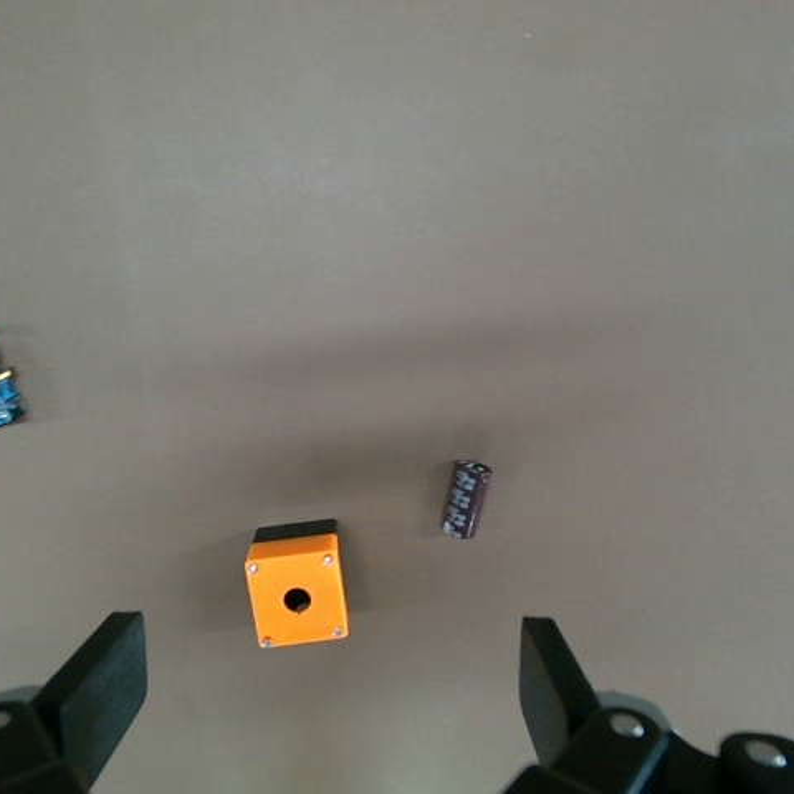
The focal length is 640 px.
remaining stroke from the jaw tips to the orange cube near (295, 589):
34.4 centimeters
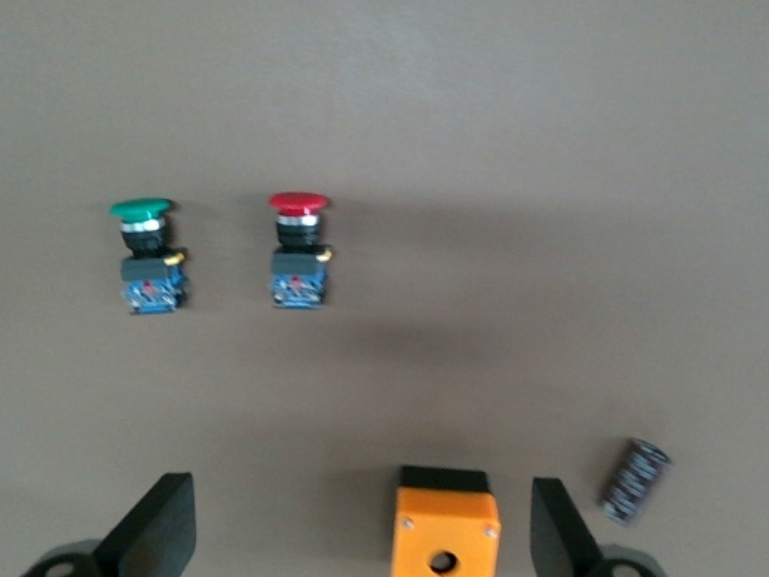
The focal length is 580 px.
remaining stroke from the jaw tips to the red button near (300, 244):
23.7 centimeters
